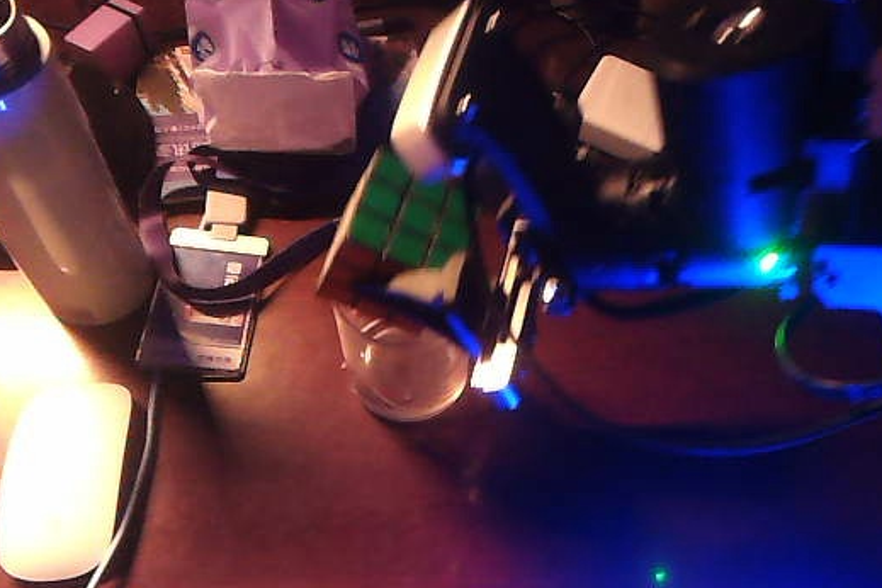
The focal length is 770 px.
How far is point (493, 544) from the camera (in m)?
0.441
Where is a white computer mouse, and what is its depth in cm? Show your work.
Position in the image: (56, 500)
Edges: (46, 580), (74, 385)
Apparent size = √((74 - 46)² + (580 - 385)²) = 197 px
Actual size ≈ 11.1 cm
Depth = focal length × actual size / apparent size = 770 × 11.1 / 197 = 43.4 cm
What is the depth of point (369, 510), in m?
0.442
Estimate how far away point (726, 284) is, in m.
0.322
